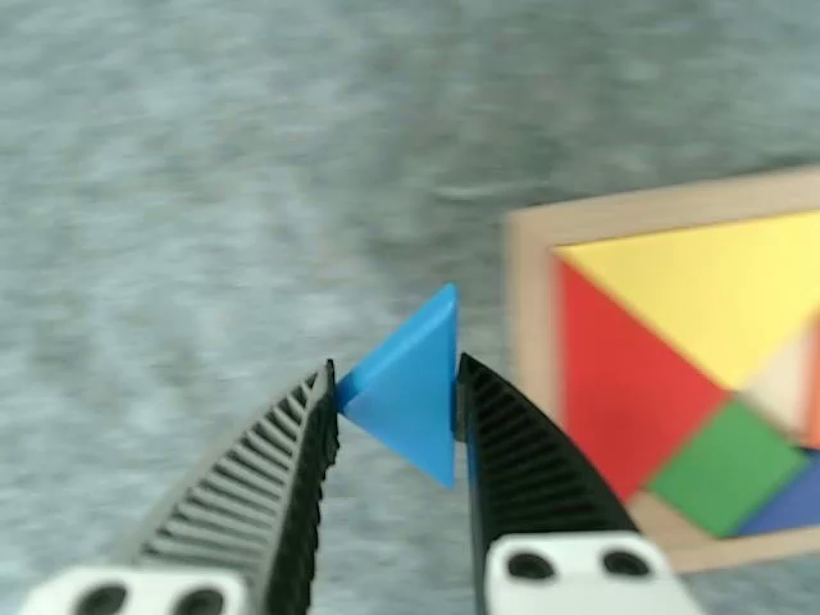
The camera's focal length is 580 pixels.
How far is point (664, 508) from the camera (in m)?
0.173
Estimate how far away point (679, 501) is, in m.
0.172
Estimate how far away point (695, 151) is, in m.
0.144
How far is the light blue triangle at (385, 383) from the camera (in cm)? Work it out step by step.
Real size ≈ 2.4 cm
Edge pixels: (338, 383), (455, 385)
Apparent size = sqrt((455 - 338)^2 + (385 - 383)^2) = 117 px
Distance = focal length * real size / apparent size = 580 * 2.4 / 117 = 11.9 cm
